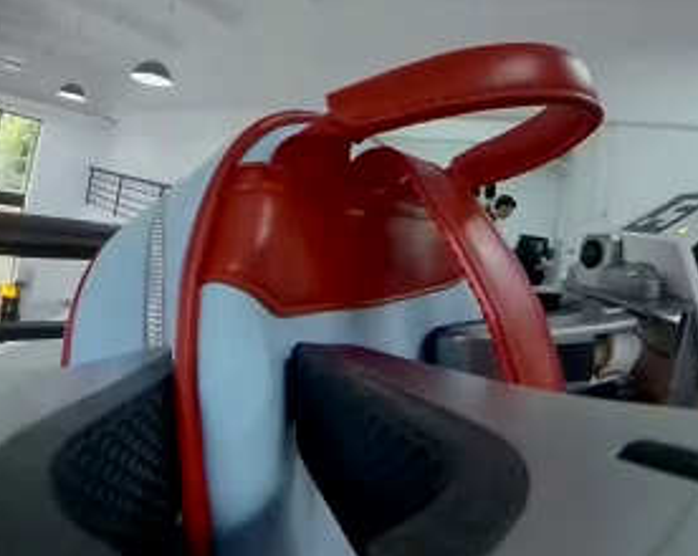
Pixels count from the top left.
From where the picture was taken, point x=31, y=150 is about 115.7 inches away.
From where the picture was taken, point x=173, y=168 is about 113.8 inches away.
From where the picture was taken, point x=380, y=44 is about 77.1 inches away.
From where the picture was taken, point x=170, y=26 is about 89.8 inches away.
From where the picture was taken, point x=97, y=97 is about 115.7 inches away.
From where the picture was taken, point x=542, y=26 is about 62.5 inches away.
